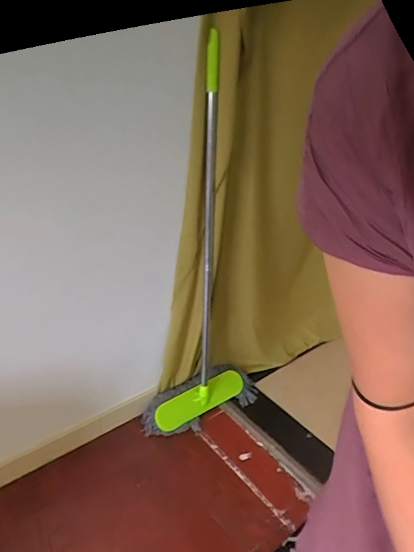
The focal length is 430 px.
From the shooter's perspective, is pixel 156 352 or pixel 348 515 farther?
pixel 156 352

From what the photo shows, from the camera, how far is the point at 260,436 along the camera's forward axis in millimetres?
1476

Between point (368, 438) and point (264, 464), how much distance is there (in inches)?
42.92

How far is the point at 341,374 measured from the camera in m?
1.89

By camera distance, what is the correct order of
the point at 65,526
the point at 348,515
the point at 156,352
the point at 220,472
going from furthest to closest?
the point at 156,352 > the point at 220,472 > the point at 65,526 > the point at 348,515

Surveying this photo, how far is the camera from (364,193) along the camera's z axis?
23.8 centimetres

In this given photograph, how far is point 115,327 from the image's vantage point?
127.5cm

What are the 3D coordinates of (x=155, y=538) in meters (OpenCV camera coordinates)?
(-0.140, 0.707, 1.162)

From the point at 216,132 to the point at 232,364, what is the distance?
3.010 feet

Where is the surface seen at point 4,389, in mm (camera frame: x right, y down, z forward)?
(-532, 298, 1134)

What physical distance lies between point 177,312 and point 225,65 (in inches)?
28.25

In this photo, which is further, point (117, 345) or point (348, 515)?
point (117, 345)

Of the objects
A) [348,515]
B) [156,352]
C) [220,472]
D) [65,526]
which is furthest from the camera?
[156,352]

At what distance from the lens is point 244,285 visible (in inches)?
61.82

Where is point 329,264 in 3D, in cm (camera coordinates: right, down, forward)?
(9.6, -0.9, 33.8)

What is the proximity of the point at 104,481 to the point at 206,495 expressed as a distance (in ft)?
1.03

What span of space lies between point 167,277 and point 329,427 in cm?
90.3

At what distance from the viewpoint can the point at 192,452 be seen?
1413 millimetres

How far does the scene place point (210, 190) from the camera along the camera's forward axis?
118.5cm

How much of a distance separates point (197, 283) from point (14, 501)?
813 mm

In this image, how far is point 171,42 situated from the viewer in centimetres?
97.4

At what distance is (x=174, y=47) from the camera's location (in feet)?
3.25

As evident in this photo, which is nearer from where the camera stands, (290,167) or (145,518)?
(145,518)
